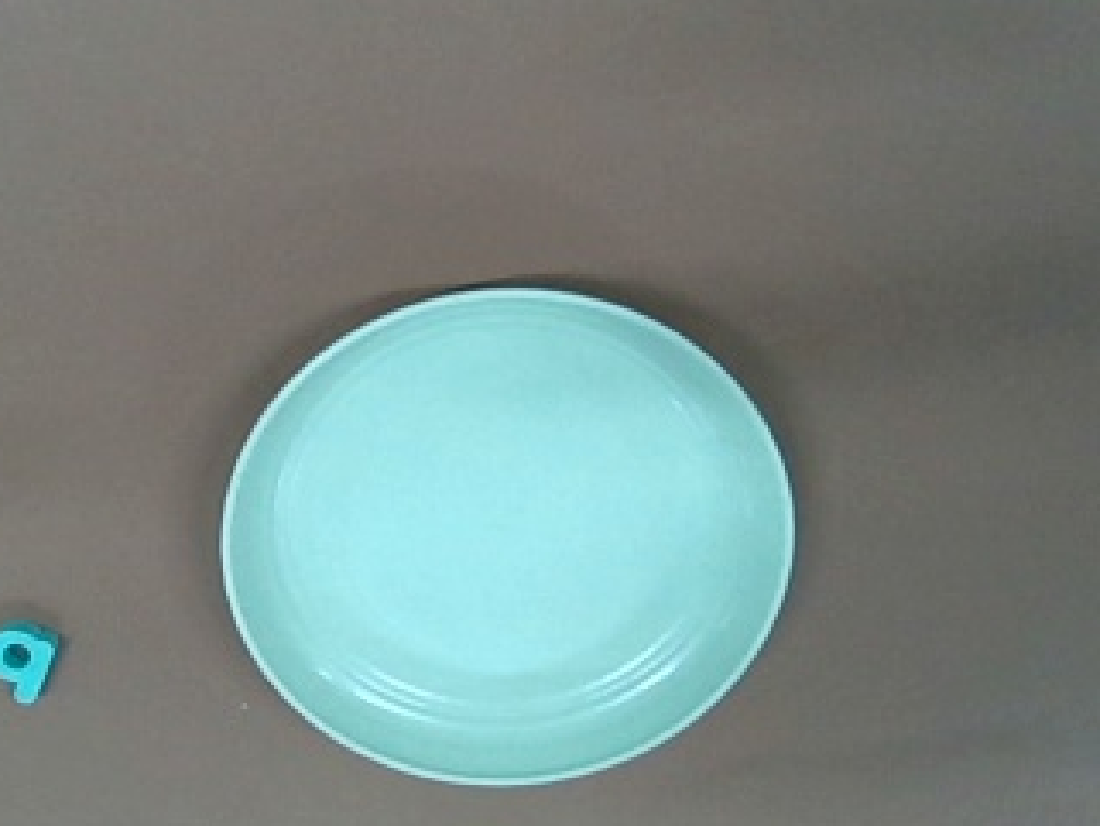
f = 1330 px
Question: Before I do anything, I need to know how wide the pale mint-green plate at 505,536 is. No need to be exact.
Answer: 0.20 meters

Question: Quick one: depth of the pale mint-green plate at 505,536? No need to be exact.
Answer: 0.48 meters

